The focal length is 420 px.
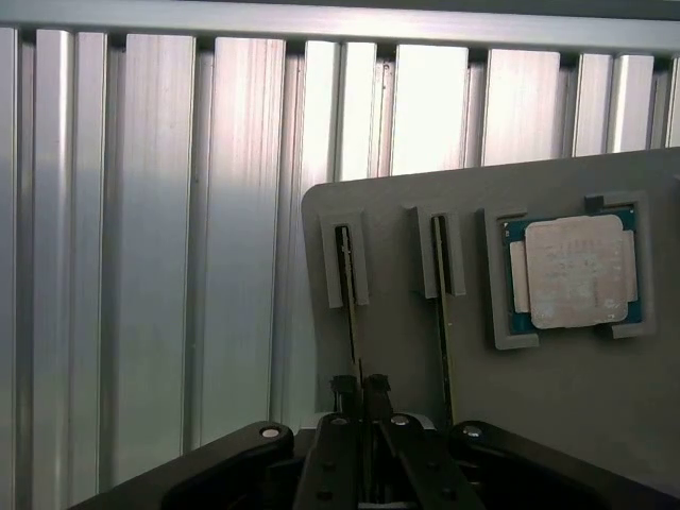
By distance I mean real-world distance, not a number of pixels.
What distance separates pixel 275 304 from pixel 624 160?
16.2 centimetres

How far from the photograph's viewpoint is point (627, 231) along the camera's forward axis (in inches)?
6.40

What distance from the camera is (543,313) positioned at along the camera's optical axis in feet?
0.539

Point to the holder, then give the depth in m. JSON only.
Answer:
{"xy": [551, 425], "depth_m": 0.179}

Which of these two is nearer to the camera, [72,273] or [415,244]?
[415,244]

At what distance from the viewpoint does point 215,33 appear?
7.23 inches

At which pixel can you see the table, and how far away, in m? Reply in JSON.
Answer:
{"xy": [158, 213], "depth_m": 0.188}

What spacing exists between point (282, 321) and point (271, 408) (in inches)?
1.61

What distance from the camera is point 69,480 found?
19.6 cm

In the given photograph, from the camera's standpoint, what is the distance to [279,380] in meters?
0.191

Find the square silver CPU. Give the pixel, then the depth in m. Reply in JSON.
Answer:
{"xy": [575, 271], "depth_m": 0.163}

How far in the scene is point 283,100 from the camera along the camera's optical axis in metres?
0.186

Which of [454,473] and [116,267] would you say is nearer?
[454,473]

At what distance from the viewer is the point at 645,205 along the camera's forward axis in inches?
6.43

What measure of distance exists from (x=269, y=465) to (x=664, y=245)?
0.593 ft

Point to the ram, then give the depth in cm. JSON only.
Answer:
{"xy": [349, 299], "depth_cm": 16.0}

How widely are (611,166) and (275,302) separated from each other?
155 millimetres

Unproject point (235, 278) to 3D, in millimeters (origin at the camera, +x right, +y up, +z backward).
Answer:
(-47, -8, -189)

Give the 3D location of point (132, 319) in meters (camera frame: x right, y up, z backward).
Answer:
(-0.095, -0.027, -0.191)

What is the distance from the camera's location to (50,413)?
0.638 ft

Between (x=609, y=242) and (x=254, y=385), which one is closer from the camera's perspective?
(x=609, y=242)
